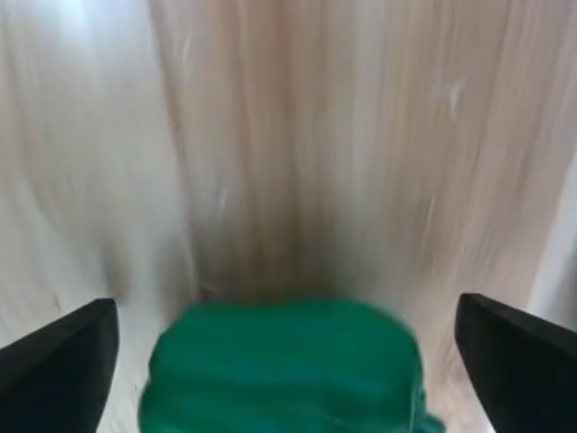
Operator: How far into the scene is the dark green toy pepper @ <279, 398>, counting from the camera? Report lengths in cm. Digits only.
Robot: 9.0
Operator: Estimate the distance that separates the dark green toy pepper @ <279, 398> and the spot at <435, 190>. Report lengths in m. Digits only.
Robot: 0.051
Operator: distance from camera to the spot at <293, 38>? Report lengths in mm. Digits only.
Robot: 84
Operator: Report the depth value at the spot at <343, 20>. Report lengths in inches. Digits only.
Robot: 3.3
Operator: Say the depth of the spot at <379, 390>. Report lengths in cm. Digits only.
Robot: 9.1
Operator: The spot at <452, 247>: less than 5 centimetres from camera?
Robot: no
